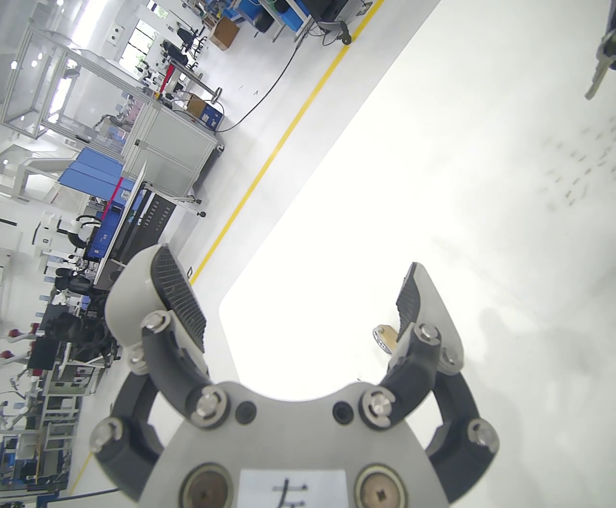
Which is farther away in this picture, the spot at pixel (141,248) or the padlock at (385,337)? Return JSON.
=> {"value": "spot at pixel (141,248)"}
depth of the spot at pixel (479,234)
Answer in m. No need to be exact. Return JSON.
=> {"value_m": 0.3}
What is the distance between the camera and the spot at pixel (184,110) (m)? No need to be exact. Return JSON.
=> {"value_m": 3.0}
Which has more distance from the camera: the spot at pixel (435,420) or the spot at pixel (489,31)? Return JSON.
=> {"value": "spot at pixel (489,31)"}
